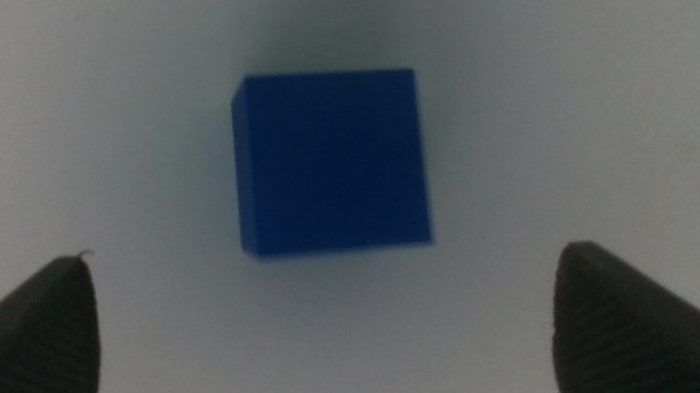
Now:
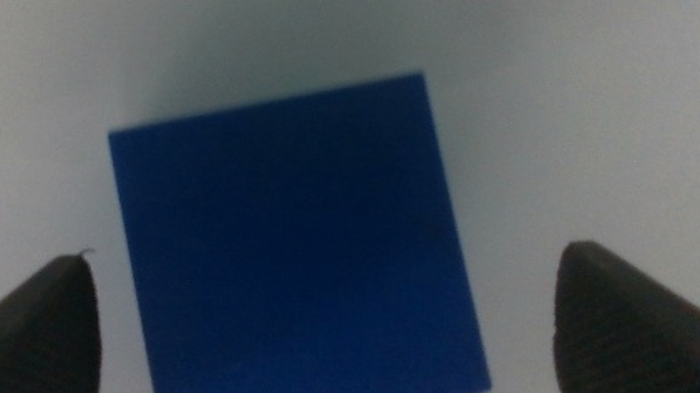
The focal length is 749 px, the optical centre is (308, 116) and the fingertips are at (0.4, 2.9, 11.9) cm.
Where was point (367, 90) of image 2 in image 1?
[381, 71]
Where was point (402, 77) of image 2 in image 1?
[401, 70]
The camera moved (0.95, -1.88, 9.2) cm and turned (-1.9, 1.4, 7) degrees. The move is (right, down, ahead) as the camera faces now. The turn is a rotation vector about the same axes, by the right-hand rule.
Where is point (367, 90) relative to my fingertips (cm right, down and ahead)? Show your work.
Match in image 1: (381, 71)
Lens distortion: small
With the camera's turn undone = (381, 71) rotated by (1.9, -1.4, -7) degrees = (355, 39)
Parallax in y = 39 − 90 = -51 px
Pixels from centre = 39 − 116 = -77 px
Depth = (focal length × move down − pixels from centre × move ahead) / parallax = (749 × (-1.88) − (-77) × 9.2) / (-51) = (-1408.12 − (-708.4)) / (-51) = -699.72 / (-51) = 13.7 cm
Right of the camera = (x − centre x) × depth / focal length = (367 − 308) × 13.7 / 749 = 1.1 cm
Down from the camera = (y − centre y) × depth / focal length = (90 − 116) × 13.7 / 749 = -0.5 cm
From the fingertips = (right, down, depth) − fingertips = (1.1, -0.5, 13.7) − (0.4, 2.9, 11.9) = (0.7, -3.4, 1.8) cm
Is that point where the fingertips would close? no
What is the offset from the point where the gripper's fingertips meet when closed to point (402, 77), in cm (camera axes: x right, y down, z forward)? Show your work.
Match in image 1: (401, 70)
Lens distortion: small
With the camera's turn undone = (401, 70) rotated by (1.9, -1.4, -7) degrees = (375, 35)
Parallax in y = 35 − 77 = -42 px
Pixels from centre = 35 − 116 = -81 px
Depth = (focal length × move down − pixels from centre × move ahead) / parallax = (749 × (-1.88) − (-81) × 9.2) / (-42) = (-1408.12 − (-745.2)) / (-42) = -662.92 / (-42) = 15.8 cm
Right of the camera = (x − centre x) × depth / focal length = (402 − 308) × 15.8 / 749 = 2.0 cm
Down from the camera = (y − centre y) × depth / focal length = (77 − 116) × 15.8 / 749 = -0.8 cm
From the fingertips = (right, down, depth) − fingertips = (2.0, -0.8, 15.8) − (0.4, 2.9, 11.9) = (1.6, -3.7, 3.9) cm
Is that point where the fingertips would close? no
